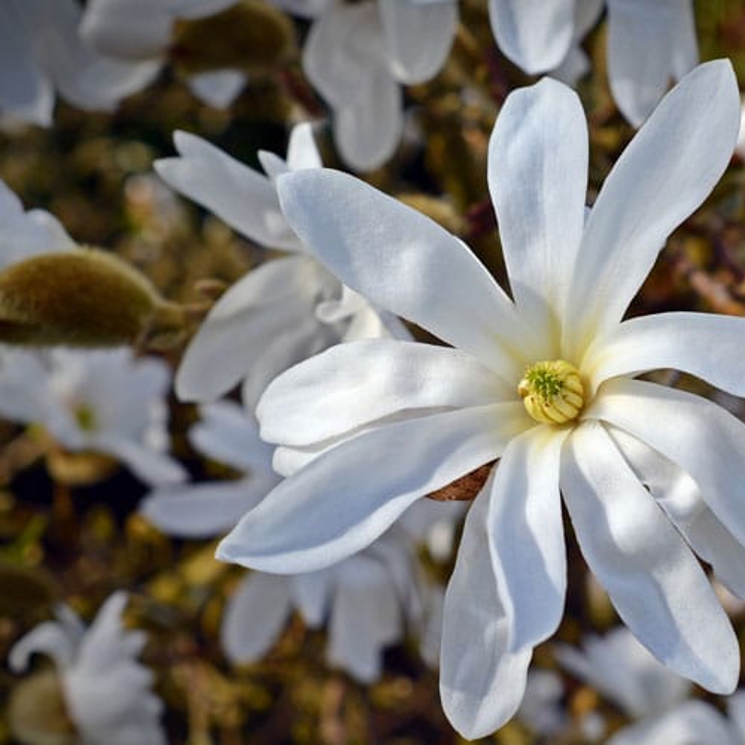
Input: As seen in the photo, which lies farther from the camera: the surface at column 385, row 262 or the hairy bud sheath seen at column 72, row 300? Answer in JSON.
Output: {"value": "hairy bud sheath seen at column 72, row 300"}
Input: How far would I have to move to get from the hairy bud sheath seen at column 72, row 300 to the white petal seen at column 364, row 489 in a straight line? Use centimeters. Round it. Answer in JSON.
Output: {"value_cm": 8}
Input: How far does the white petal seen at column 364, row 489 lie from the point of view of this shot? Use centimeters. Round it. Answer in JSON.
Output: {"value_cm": 24}
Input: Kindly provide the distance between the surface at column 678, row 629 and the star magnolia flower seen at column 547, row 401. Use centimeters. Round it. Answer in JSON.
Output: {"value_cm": 4}
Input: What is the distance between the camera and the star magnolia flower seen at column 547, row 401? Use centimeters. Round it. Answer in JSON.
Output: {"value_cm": 26}
